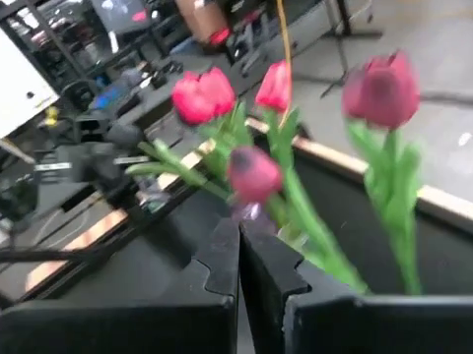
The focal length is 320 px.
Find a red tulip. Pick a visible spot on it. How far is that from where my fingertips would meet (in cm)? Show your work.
Where the fingertips would meet: pixel (244, 231), depth ≈ 10.9 cm
Red tulip: pixel (380, 91), depth ≈ 18.7 cm
Forward = object depth − fingertip depth = 18.7 − 10.9 = 7.8 cm
Right of the fingertips ≈ 8.8 cm
Down from the fingertips ≈ -6.8 cm
Distance = √(forward² + right² + down²) = √(7.8² + 8.8² + (-6.8)²) = 13.6 cm
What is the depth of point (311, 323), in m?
0.050
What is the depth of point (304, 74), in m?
3.000
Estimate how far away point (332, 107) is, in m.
2.369
